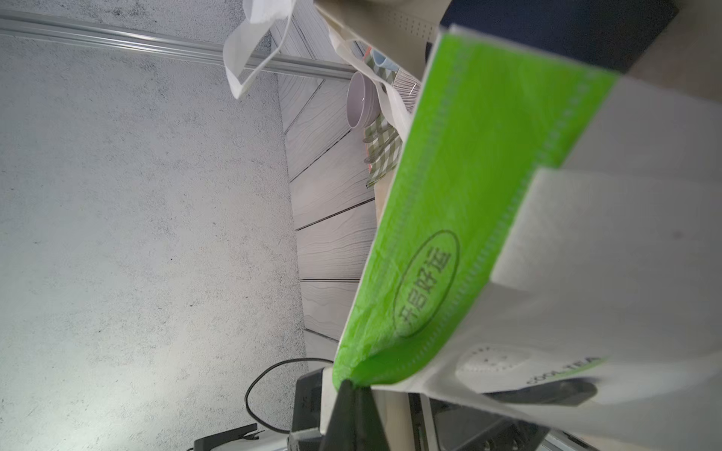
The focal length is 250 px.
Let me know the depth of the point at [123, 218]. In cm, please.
Looks like 54.0 centimetres.

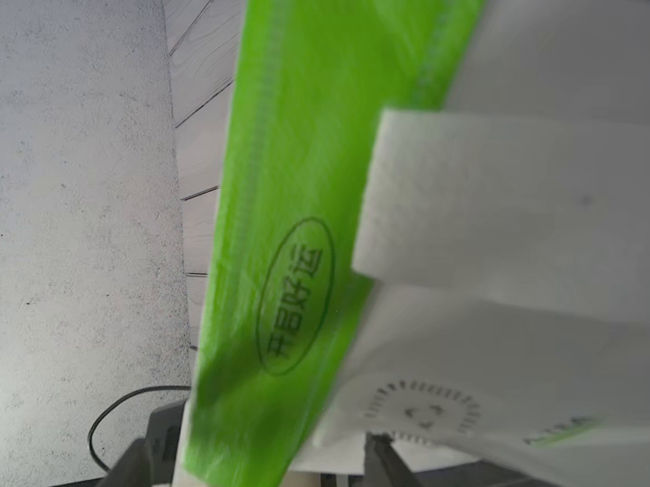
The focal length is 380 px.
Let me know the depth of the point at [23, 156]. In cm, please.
Looks like 52.1 centimetres.

